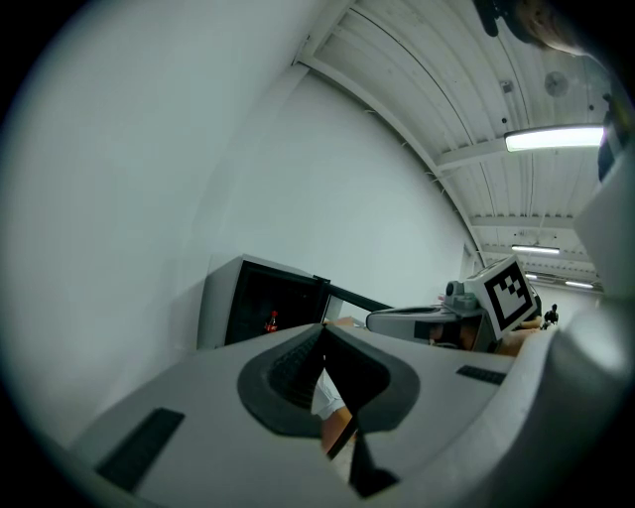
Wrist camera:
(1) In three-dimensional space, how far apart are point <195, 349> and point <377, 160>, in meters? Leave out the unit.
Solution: 2.11
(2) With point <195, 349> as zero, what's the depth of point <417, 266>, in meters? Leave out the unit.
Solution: 1.03
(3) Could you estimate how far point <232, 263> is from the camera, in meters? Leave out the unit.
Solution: 0.83
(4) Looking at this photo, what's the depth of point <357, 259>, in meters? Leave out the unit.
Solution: 1.24
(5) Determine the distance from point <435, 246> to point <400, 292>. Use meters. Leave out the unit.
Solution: 1.01
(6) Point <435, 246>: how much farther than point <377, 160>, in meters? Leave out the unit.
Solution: 0.61
